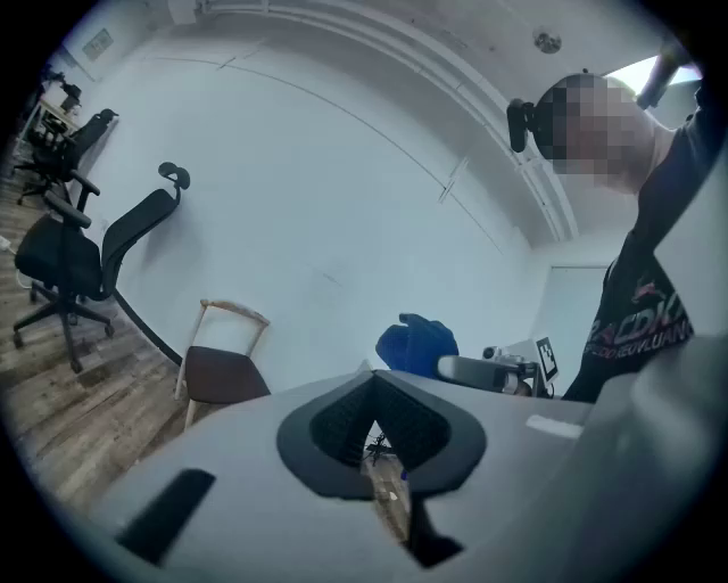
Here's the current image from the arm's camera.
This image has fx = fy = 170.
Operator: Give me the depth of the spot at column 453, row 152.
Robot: 127.1 centimeters
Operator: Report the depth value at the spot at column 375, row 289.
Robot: 111.1 centimeters
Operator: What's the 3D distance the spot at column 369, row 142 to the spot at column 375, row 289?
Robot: 109.4 centimeters
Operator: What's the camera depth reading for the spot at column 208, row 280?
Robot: 82.9 centimeters
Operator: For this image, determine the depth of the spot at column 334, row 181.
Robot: 100.6 centimeters
